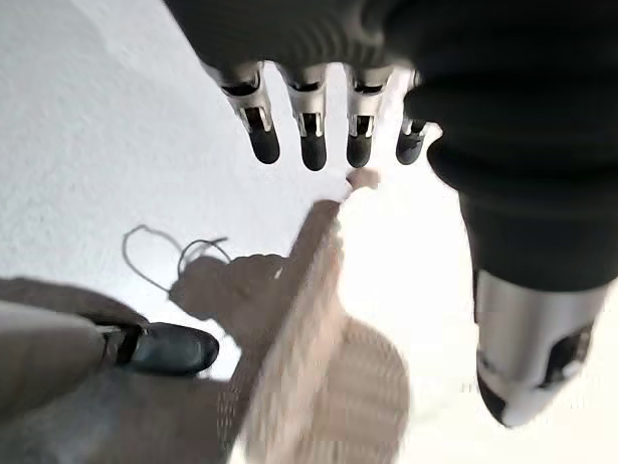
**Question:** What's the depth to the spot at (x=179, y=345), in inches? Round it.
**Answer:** 18 in

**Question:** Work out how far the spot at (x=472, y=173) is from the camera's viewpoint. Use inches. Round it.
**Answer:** 2 in

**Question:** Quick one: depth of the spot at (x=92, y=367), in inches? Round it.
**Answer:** 12 in

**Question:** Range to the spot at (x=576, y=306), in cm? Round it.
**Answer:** 6 cm

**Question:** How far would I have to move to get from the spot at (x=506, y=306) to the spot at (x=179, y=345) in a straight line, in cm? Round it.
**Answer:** 47 cm

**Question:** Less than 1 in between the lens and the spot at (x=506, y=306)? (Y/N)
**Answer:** N

